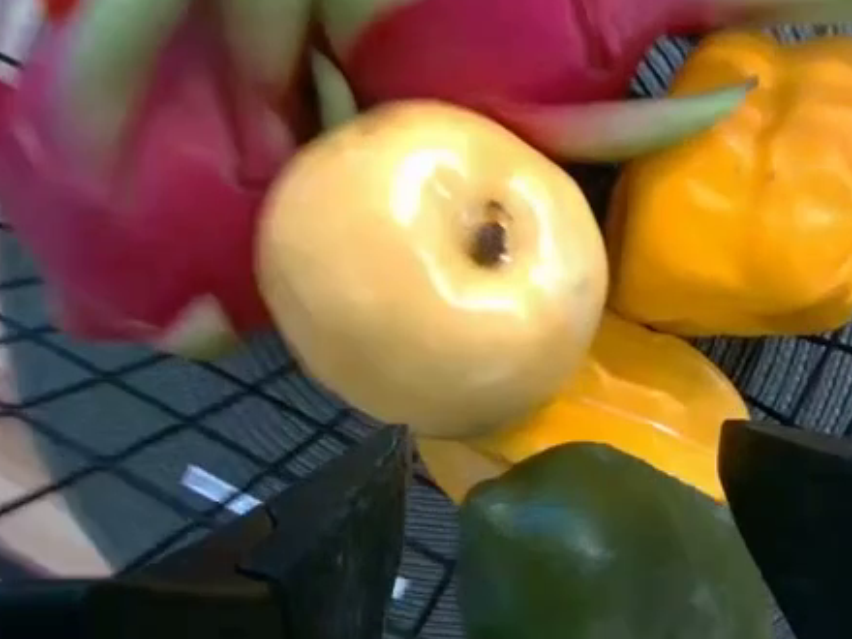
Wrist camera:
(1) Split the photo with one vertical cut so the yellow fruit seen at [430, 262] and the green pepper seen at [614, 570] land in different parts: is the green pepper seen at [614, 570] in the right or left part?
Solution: Right
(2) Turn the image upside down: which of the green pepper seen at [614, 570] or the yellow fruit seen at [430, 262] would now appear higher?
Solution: The green pepper
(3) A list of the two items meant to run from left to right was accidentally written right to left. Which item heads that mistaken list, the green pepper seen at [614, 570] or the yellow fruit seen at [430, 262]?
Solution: The green pepper
